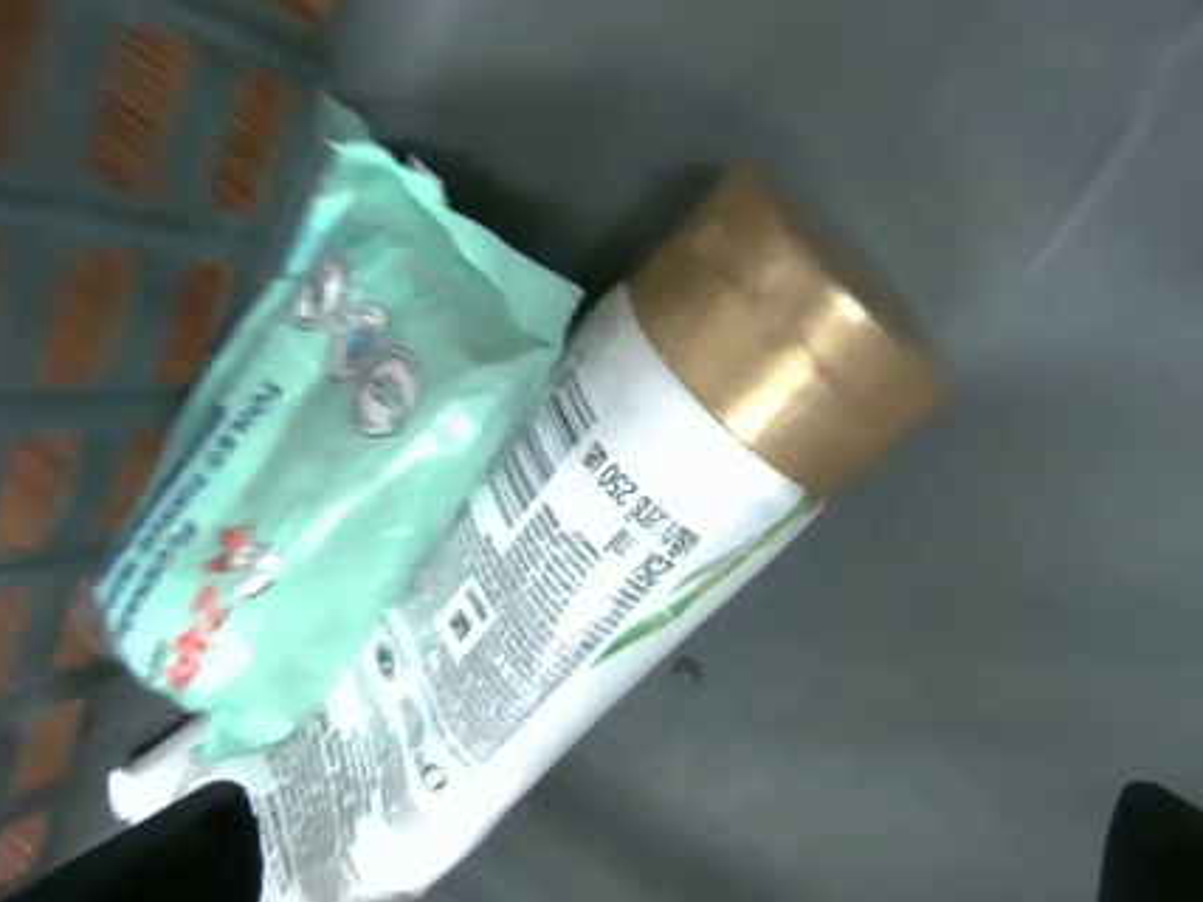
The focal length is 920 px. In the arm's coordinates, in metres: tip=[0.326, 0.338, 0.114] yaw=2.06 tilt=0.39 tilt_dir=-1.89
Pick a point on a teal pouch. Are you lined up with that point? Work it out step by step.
Teal pouch: at (376, 376)
Spot straight below the gripper: (786, 603)
Error right in the image: about -0.062 m
Error up in the image: about 0.044 m
Image right, in the arm's axes = (cos(yaw), sin(yaw)) = (cos(2.06), sin(2.06)) = (-0.470, 0.883)
Image up, in the arm's axes = (-sin(yaw), cos(yaw)) = (-0.883, -0.470)
Move = error right * image right + error up * image up = -0.062 * (-0.470, 0.883) + 0.044 * (-0.883, -0.470) = (-0.010, -0.075) m
New position = tip + move = (0.326, 0.338) + (-0.010, -0.075) = (0.316, 0.263) m
Length of the move = sqrt((-0.010)^2 + (-0.075)^2) = 0.076 m
Lined up (within 0.02 m)? 0.076 >= 0.02, so no
